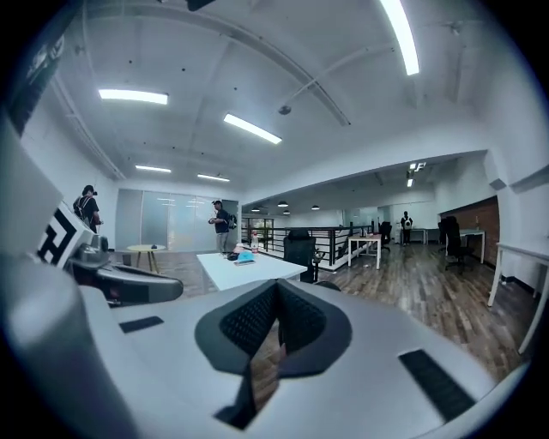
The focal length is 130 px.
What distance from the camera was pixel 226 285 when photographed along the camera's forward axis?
58.6 centimetres

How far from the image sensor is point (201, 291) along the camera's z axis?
1908mm
